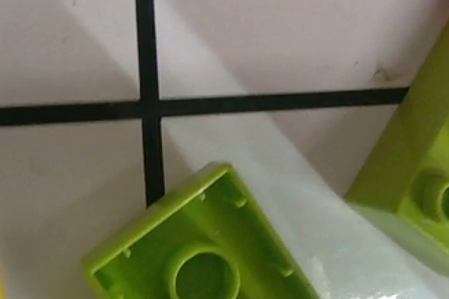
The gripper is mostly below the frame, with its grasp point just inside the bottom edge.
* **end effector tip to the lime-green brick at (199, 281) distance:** 9 millimetres
